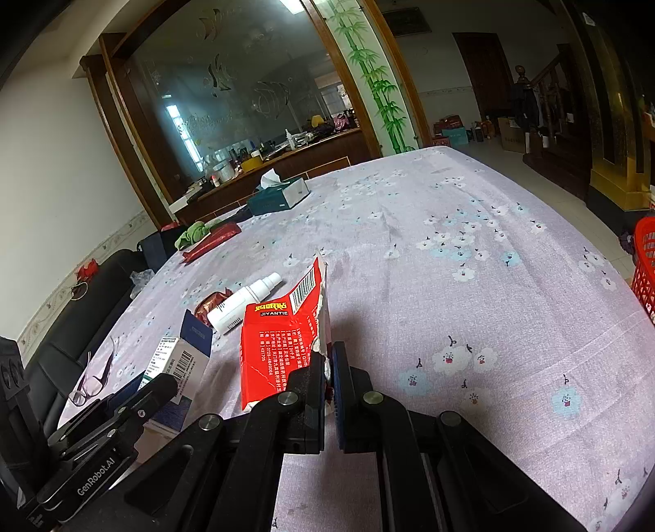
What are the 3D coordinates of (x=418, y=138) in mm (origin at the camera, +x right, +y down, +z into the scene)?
(468, -701, 1019)

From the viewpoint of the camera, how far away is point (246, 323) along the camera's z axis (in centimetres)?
15.8

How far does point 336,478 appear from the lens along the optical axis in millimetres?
113

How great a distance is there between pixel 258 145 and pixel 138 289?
1.03 meters

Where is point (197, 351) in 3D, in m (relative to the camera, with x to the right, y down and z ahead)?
(-0.097, 0.053, 0.173)

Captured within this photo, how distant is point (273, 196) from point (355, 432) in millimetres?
575

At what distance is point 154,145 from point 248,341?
172.7 centimetres

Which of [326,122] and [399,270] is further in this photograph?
[326,122]

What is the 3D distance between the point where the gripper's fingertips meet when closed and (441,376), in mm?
79

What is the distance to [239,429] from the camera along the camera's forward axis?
0.07m

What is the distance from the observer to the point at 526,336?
5.01 inches

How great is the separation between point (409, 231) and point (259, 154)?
3.639 feet

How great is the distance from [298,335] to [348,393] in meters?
0.07

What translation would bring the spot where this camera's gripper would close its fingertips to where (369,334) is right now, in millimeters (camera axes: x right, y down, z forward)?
(36, 5, 66)

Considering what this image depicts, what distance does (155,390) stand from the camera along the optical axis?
13.0 centimetres

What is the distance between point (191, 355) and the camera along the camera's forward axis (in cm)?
16.8

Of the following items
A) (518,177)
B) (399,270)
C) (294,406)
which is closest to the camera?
(294,406)

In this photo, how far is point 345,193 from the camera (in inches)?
20.30

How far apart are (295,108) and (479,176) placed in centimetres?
104.6

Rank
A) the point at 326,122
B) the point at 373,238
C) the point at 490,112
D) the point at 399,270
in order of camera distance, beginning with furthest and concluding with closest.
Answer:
the point at 490,112 > the point at 326,122 > the point at 373,238 > the point at 399,270

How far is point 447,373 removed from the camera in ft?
0.46

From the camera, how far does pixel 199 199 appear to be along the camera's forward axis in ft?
4.09

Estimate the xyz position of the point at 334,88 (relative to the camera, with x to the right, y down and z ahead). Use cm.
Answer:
(5.5, -93.2, 94.1)

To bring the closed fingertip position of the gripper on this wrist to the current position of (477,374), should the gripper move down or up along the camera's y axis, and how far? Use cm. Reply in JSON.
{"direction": "down", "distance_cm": 2.1}

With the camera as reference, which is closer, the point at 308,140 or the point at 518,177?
the point at 308,140

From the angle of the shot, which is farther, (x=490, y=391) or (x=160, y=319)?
(x=160, y=319)

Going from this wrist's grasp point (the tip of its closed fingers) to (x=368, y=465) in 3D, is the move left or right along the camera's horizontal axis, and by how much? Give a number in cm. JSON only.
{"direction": "right", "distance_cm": 2.5}
